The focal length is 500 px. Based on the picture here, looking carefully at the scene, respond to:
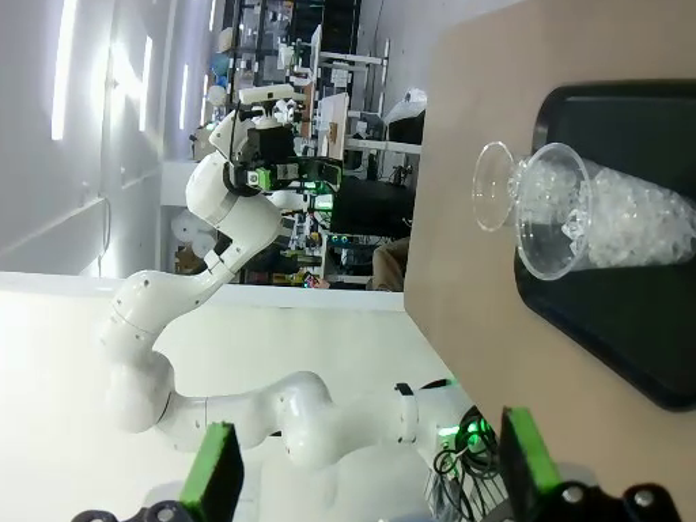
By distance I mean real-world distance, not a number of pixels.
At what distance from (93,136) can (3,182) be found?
3.497ft

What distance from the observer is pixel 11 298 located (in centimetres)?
110.1

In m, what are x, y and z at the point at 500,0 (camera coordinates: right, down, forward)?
(1.008, -1.692, 2.824)

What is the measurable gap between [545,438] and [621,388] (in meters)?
0.179

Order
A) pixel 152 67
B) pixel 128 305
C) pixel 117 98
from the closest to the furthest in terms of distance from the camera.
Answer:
pixel 128 305 < pixel 117 98 < pixel 152 67

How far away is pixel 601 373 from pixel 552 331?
0.128 metres

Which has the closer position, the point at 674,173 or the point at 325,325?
the point at 674,173

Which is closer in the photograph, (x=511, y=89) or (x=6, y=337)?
(x=511, y=89)

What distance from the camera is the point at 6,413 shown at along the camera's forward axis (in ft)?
3.715

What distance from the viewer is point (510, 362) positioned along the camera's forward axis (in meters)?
0.736

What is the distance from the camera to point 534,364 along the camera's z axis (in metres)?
0.652

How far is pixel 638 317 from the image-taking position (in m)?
0.432

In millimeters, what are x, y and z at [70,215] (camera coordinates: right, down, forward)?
(-1764, -303, 2811)

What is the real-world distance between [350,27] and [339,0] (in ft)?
1.290

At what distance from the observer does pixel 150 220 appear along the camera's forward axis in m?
4.515

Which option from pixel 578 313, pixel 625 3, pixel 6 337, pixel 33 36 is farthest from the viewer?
pixel 33 36

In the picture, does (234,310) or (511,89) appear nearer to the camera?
(511,89)

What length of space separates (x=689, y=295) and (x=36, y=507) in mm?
1672

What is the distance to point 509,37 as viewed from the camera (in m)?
0.745

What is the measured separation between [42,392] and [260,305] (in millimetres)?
669

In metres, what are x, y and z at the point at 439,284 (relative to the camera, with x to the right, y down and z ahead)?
(0.219, 0.056, 1.169)

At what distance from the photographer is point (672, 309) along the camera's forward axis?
0.383 m

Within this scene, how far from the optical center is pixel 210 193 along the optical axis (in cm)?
71.1
